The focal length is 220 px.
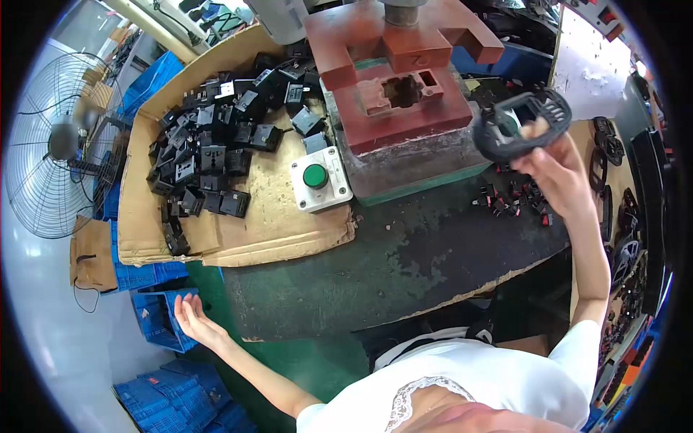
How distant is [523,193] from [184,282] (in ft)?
5.830

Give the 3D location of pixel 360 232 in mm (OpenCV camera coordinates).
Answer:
(26, 23, 304)

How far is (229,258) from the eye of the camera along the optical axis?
0.330 meters

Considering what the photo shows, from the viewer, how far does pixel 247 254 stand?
0.325 metres

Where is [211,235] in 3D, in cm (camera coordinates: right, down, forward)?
(-22.5, 3.5, 33.6)

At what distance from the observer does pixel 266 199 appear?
32.8cm

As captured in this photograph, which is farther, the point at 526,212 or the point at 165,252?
the point at 165,252

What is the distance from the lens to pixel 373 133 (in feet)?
0.684

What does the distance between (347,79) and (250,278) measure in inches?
12.41

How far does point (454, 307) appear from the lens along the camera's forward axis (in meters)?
0.381

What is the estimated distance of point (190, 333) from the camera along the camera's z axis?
28.7cm

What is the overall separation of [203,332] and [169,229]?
205 millimetres

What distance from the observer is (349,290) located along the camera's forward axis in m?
0.299

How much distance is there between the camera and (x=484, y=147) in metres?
0.152

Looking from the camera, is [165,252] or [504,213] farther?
[165,252]

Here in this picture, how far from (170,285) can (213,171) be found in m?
1.544

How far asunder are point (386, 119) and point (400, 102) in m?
0.041

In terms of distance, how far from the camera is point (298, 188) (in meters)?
0.269

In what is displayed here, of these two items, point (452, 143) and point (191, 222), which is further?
point (191, 222)

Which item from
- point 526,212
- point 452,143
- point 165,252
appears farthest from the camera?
point 165,252

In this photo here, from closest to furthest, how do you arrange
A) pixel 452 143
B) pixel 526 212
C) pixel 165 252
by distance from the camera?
pixel 452 143 < pixel 526 212 < pixel 165 252

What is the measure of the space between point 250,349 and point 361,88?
188.5 cm

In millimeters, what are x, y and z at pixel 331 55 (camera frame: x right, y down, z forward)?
(-6, -101, 113)
